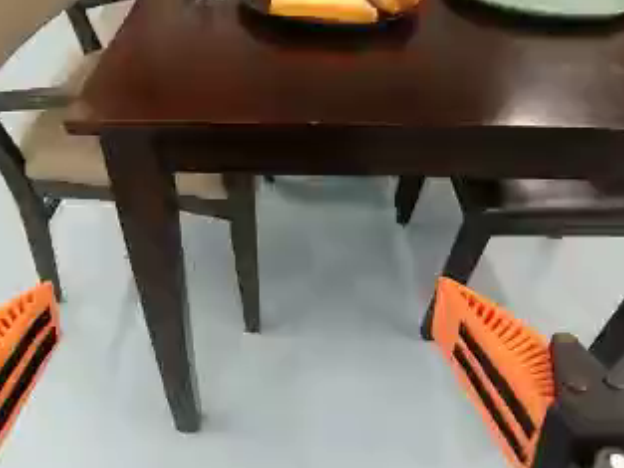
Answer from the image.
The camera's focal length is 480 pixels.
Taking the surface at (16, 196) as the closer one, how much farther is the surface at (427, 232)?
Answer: roughly 51.8 centimeters
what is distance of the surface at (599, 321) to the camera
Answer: roughly 119.9 centimeters
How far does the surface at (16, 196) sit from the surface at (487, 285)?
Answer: roughly 108.0 centimeters
